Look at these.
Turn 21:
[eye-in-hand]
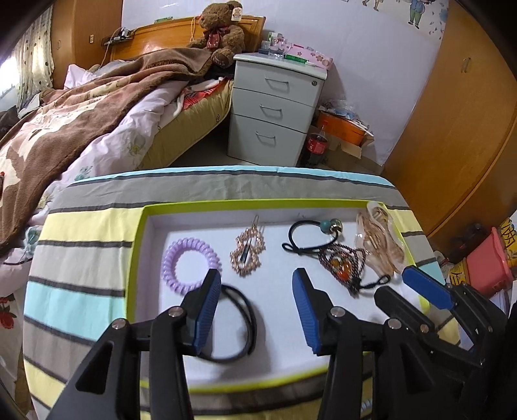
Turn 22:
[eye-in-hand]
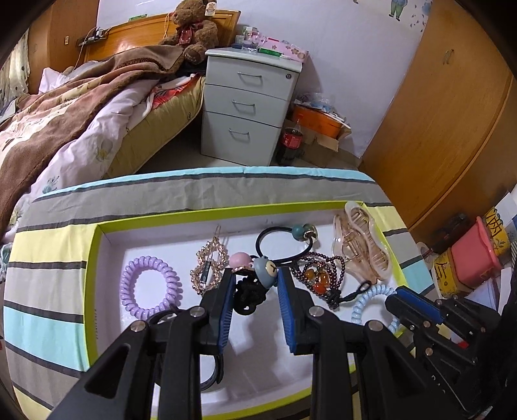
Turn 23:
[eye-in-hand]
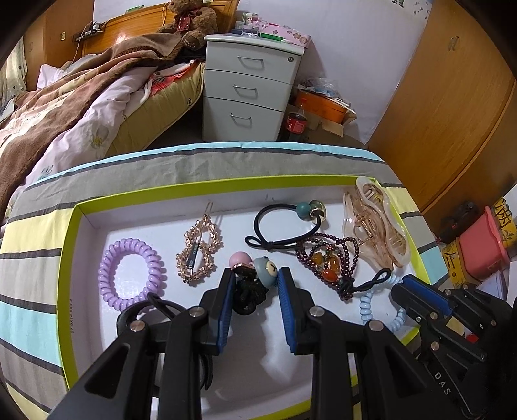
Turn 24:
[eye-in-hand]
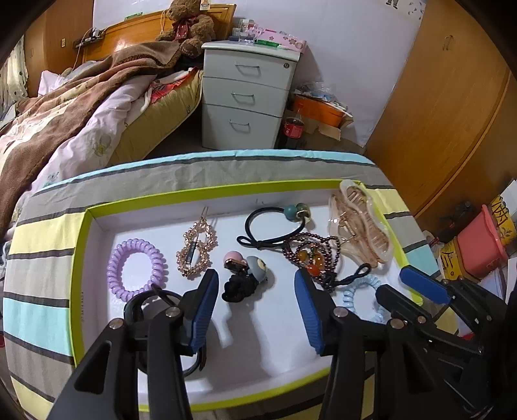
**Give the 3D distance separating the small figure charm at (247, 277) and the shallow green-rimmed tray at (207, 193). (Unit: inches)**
Close to 3.0 inches.

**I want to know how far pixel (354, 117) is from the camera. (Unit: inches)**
About 42.4 inches.

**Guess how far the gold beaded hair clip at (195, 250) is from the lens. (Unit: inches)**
Maybe 6.1 inches.

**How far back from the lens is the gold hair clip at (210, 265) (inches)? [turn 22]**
Estimated at 6.3 inches.

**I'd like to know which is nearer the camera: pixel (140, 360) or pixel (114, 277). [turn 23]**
Pixel (140, 360), it seems.

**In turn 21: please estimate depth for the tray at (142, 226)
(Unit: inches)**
Estimated at 6.1 inches.

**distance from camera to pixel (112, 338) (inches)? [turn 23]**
About 3.5 inches from the camera.

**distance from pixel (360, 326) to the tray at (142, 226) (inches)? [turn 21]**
Around 6.8 inches.

